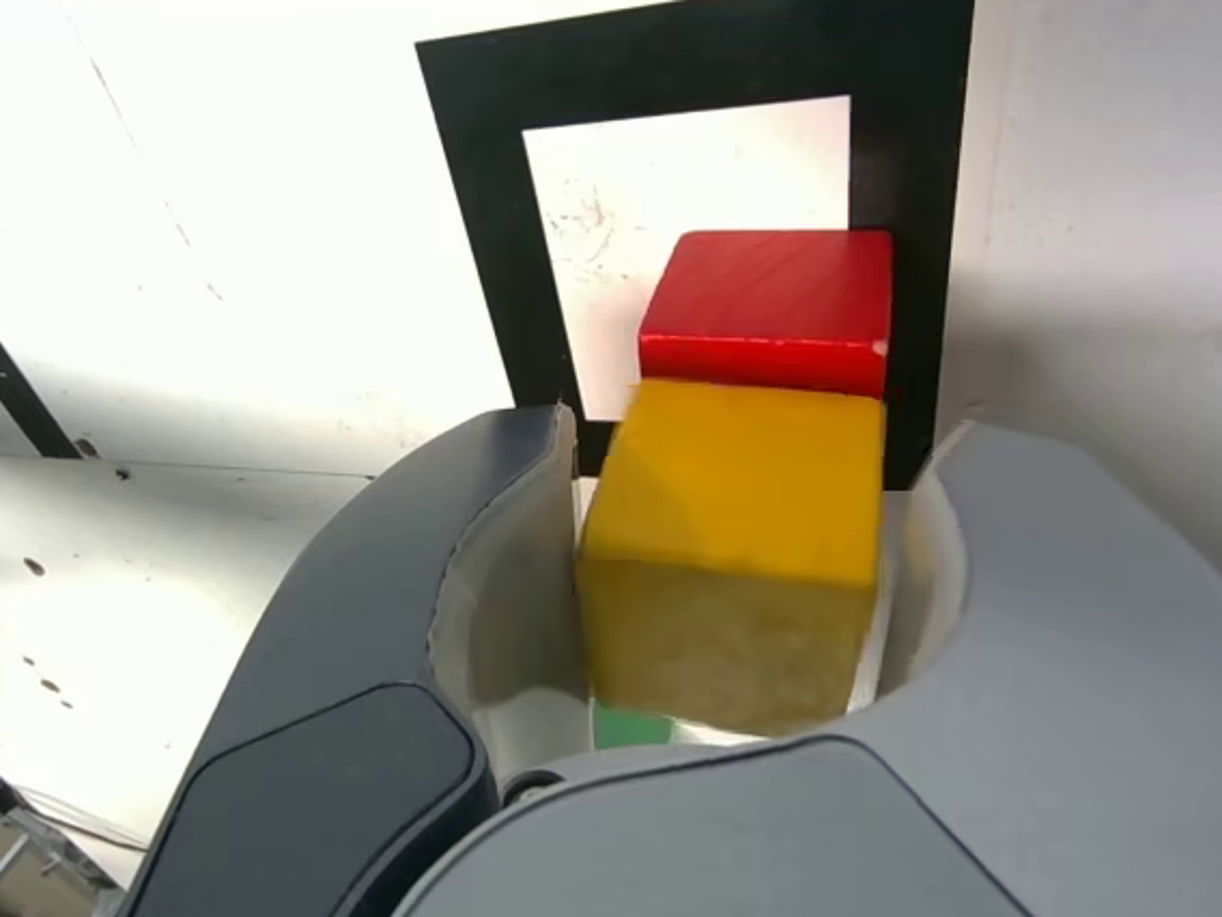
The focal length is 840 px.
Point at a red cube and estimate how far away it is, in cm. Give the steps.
Location: (756, 308)
Endpoints: (655, 295), (889, 315)
Size in pixels = √((889 − 655)² + (315 − 295)²) = 235 px
Real size ≈ 4.0 cm
Depth = focal length × real size / size in pixels = 840 × 4.0 / 235 = 14.3 cm
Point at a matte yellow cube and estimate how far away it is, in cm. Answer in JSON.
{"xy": [728, 565], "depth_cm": 11.2}
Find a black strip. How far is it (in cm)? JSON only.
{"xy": [16, 384], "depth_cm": 27.1}
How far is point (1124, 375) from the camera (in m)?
0.161
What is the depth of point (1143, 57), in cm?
12.8
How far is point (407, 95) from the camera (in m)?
0.168
